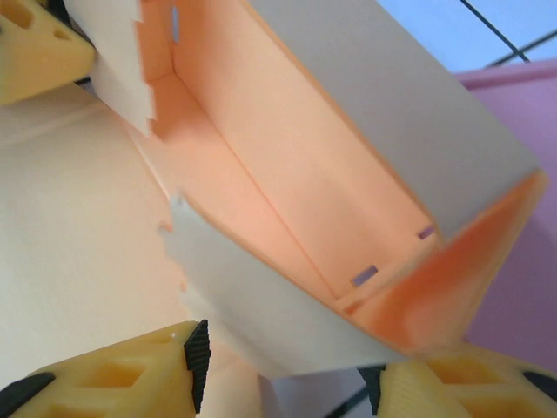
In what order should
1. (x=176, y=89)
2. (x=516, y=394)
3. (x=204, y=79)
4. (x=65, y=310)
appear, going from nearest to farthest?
(x=516, y=394) → (x=65, y=310) → (x=204, y=79) → (x=176, y=89)

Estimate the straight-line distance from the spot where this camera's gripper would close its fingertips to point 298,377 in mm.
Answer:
55

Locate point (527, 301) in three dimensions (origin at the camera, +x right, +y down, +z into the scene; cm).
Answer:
(8.4, 3.0, 11.4)

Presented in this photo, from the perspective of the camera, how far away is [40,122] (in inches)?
6.70

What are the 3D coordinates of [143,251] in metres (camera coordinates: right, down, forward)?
(-0.059, 0.017, 0.151)

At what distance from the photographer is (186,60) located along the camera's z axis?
165 millimetres

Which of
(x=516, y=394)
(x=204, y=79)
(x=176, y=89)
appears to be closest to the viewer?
(x=516, y=394)

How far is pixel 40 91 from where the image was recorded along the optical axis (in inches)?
5.27

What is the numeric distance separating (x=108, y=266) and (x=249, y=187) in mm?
71

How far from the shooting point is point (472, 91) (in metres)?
0.15

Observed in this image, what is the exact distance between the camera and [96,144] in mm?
168

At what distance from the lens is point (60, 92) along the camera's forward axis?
17.7cm

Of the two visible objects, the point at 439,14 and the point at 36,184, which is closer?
the point at 36,184

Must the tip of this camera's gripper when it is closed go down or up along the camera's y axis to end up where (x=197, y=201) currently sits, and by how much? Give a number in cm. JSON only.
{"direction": "up", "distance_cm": 4.0}

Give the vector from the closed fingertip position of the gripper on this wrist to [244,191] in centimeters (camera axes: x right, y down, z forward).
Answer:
(-1.8, -4.5, 7.2)

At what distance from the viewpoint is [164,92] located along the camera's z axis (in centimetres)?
18.0

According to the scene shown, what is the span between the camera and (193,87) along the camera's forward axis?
0.17 metres

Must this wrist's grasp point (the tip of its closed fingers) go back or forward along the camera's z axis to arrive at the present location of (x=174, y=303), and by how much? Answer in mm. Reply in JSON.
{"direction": "forward", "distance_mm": 51}

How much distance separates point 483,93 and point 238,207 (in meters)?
0.12

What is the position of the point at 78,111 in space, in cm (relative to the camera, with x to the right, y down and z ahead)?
(-10.2, -5.2, 17.4)

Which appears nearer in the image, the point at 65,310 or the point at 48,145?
the point at 65,310

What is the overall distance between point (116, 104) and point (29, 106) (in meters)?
0.05

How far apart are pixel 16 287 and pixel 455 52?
10.50 inches

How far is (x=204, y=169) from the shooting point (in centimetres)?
16.7

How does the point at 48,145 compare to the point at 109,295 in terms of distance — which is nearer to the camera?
the point at 109,295

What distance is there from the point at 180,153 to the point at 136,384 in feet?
0.41
